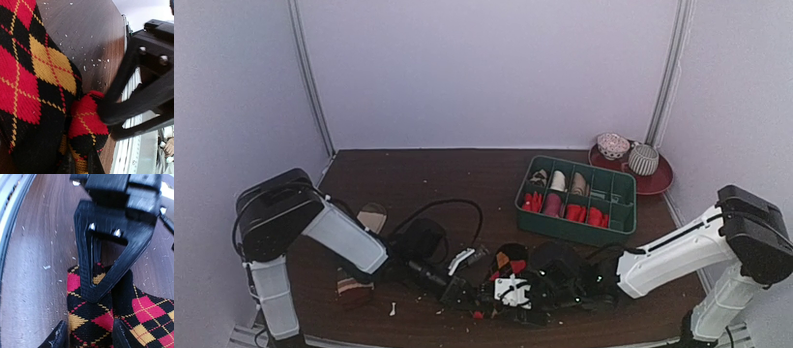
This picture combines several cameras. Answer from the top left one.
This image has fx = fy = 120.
In this image, how far are the gripper's fingertips from the argyle sock at (x=22, y=72)? A rough figure will do.
Answer: 8 cm.
